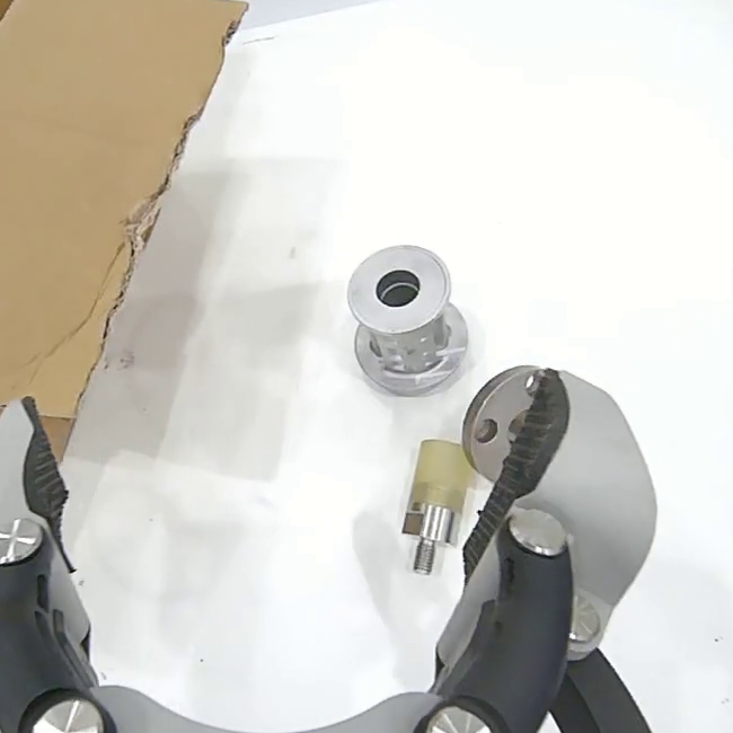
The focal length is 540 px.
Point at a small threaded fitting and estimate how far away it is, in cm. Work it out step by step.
Position in the image: (433, 499)
Edges: (421, 574), (450, 441)
Apparent size = sqrt((450 - 421)^2 + (574 - 441)^2) = 136 px
True size: about 6.4 cm
Distance = focal length * true size / apparent size = 540 * 6.4 / 136 = 25.4 cm
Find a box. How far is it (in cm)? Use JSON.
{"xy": [21, 168], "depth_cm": 24.4}
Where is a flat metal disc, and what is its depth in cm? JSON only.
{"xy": [497, 426], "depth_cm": 24.1}
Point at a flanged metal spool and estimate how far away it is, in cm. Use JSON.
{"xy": [407, 327], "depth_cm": 23.6}
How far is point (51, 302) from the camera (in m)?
0.221
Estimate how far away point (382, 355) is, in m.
0.270
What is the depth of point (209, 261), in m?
0.375
